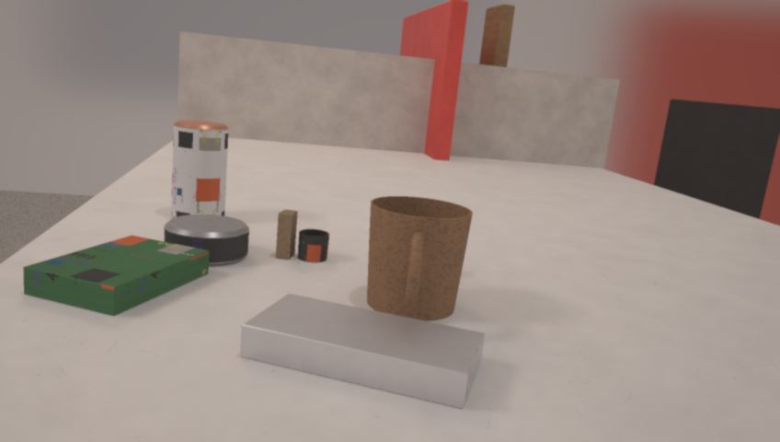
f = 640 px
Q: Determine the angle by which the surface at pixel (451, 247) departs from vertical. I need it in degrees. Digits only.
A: 3
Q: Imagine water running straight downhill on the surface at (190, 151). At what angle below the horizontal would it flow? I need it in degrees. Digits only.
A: 90
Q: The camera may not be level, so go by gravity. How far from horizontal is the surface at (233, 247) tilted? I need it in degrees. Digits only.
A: 90
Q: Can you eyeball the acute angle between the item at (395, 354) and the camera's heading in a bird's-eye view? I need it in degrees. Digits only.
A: 75
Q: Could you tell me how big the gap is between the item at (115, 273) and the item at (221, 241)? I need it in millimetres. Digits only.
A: 9
